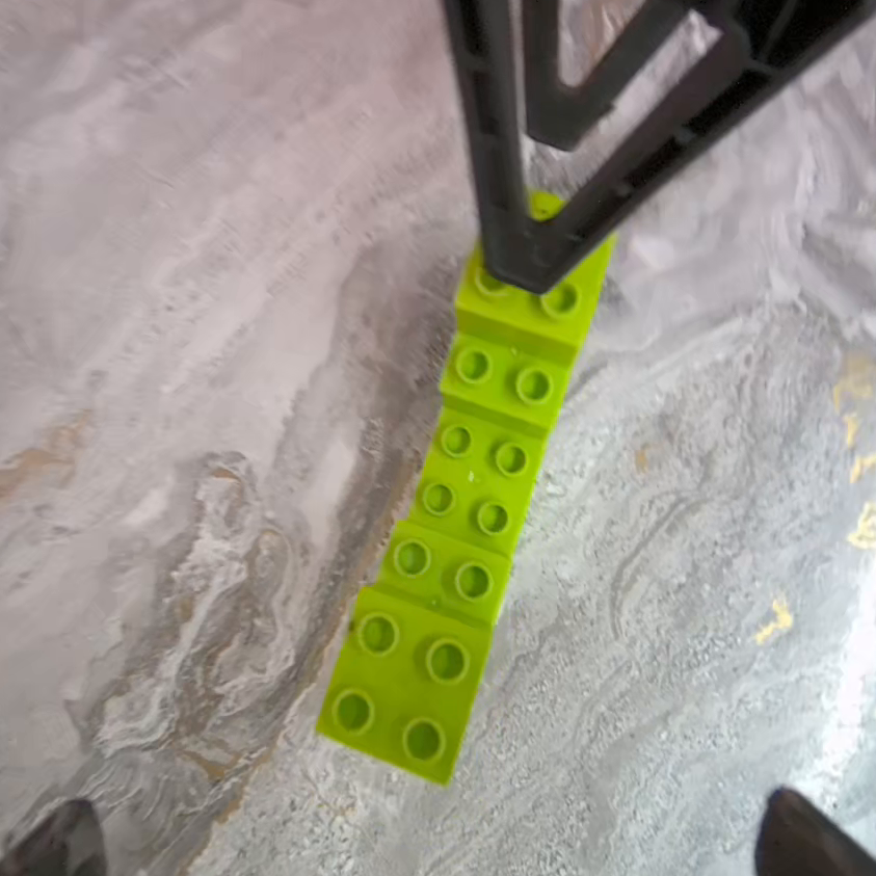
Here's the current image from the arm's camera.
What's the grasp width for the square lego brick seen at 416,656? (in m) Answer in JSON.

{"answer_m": 0.032}

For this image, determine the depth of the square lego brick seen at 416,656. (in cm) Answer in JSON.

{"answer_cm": 15.9}

